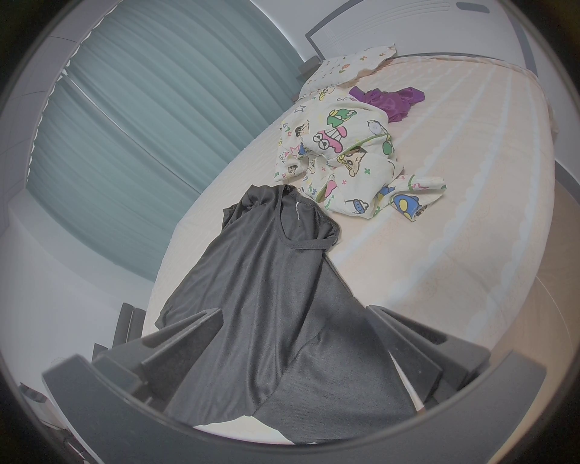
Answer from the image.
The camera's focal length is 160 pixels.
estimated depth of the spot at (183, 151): 118.6cm
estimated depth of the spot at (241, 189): 54.9cm
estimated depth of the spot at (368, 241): 17.5cm
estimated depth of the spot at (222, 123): 119.3cm
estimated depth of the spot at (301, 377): 12.3cm
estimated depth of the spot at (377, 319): 7.7cm
